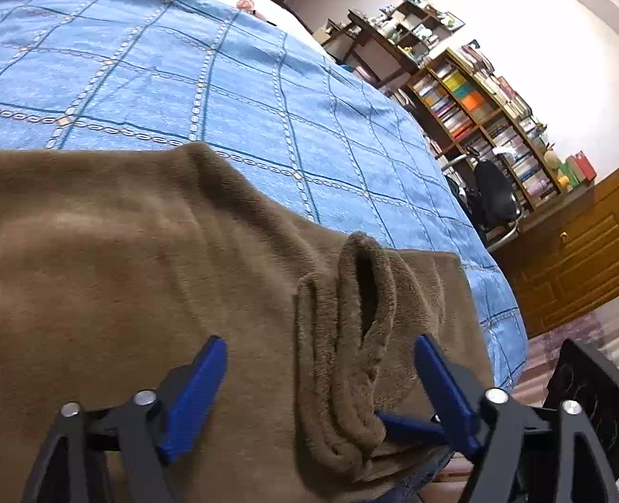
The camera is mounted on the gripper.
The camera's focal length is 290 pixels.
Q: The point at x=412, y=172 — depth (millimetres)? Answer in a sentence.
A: From where the picture was taken, the point at x=412, y=172 is about 614 mm away.
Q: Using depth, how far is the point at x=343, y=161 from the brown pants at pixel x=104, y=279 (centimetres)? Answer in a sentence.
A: The point at x=343, y=161 and the brown pants at pixel x=104, y=279 sit about 38 cm from each other.
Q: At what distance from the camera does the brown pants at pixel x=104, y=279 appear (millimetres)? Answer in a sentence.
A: The range from the camera to the brown pants at pixel x=104, y=279 is 112 mm.
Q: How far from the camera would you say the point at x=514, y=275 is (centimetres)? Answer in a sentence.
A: Measured from the camera, the point at x=514, y=275 is 186 cm away.
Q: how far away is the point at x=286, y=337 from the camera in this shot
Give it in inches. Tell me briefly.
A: The depth of the point at x=286, y=337 is 6 in.
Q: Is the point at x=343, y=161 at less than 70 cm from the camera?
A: Yes.
